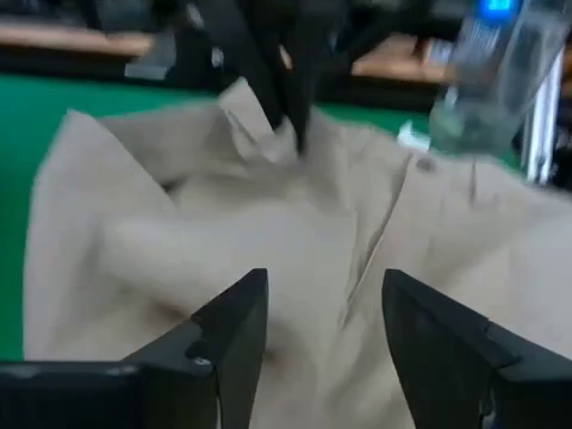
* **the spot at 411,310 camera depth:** 8.3cm
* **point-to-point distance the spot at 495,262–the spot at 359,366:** 11.5cm
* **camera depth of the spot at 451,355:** 6.7cm
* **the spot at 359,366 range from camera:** 21.3cm
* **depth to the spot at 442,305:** 8.0cm
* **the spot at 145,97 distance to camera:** 44.3cm
